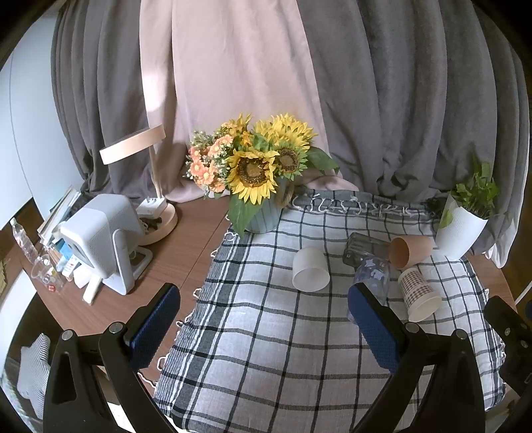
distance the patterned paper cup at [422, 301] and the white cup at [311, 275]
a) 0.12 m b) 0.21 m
b
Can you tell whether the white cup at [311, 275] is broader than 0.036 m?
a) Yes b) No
a
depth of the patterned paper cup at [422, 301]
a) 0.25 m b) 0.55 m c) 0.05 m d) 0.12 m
a
